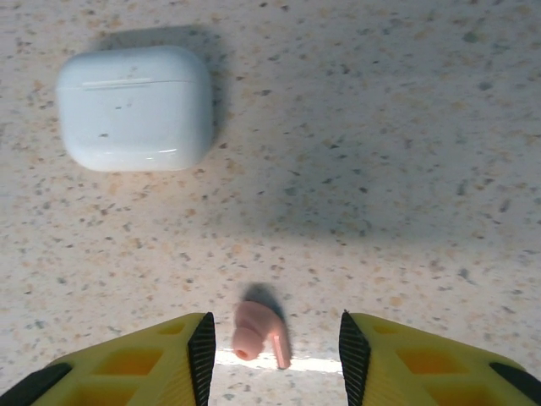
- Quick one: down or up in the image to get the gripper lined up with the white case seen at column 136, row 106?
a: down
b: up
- b
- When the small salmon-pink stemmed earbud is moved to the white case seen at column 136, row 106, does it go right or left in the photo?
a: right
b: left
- b
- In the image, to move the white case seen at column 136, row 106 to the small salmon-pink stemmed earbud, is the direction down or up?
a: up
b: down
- b
